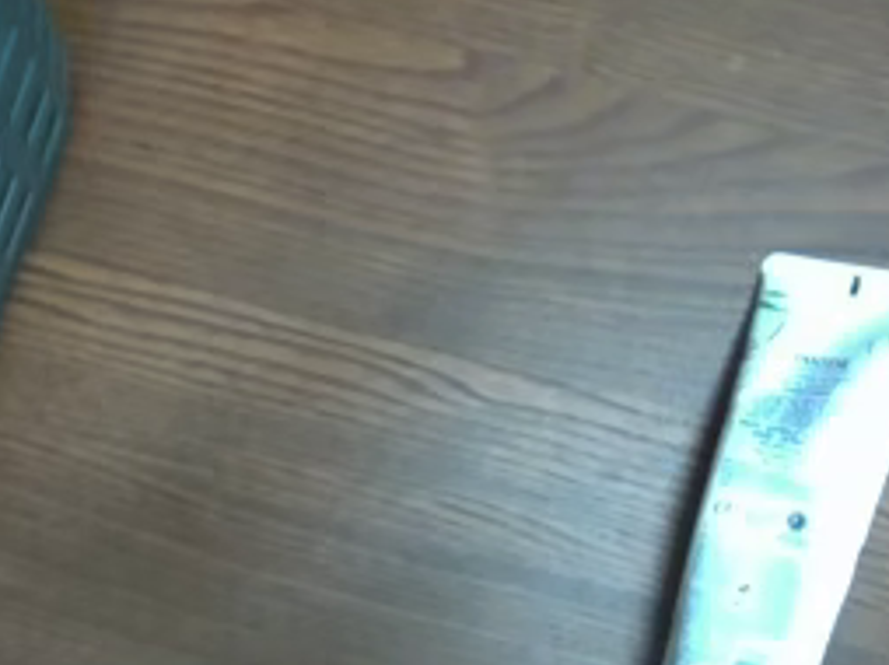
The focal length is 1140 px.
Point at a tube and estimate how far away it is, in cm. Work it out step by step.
Position in the image: (852, 323)
Edge pixels: (701, 511), (851, 568)
Span in pixels = sqrt((851 - 701)^2 + (568 - 511)^2) = 160 px
Actual span: about 5.5 cm
Distance from the camera = focal length * actual span / span in pixels = 1140 * 5.5 / 160 = 39.2 cm
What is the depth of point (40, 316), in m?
0.444
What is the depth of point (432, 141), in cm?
45.6
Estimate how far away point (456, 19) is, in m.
0.464
